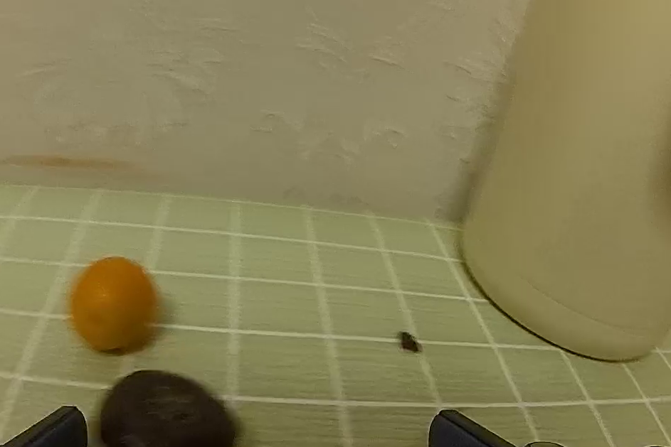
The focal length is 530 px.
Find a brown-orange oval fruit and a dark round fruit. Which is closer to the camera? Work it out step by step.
Brown-orange oval fruit: pixel (112, 293), depth: about 17.9 cm
Dark round fruit: pixel (159, 422), depth: about 14.2 cm
Depths: 14.2 < 17.9
Closer: dark round fruit
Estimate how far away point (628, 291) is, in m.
0.19
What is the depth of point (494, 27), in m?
0.26
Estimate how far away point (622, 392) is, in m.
0.20
